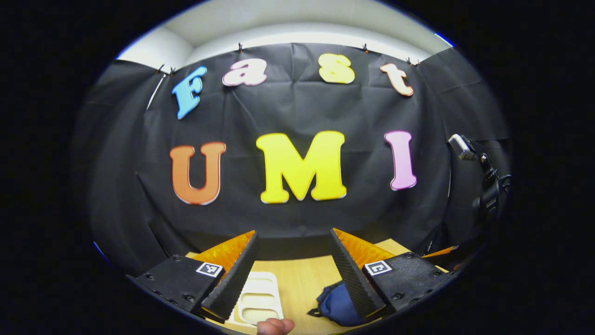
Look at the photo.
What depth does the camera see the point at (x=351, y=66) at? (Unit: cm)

57.9cm.

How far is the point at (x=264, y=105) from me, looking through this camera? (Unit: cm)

57.5cm.

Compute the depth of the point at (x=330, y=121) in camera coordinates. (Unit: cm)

57.5cm.

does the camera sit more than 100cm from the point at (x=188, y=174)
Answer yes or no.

No.

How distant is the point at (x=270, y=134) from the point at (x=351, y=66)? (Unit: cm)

63.0cm.

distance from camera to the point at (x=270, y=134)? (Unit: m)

0.566m.

